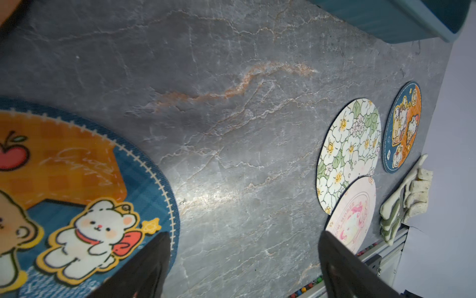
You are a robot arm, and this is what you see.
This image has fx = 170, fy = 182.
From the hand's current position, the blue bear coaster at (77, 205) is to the left.
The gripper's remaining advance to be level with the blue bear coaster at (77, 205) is 1.7 cm.
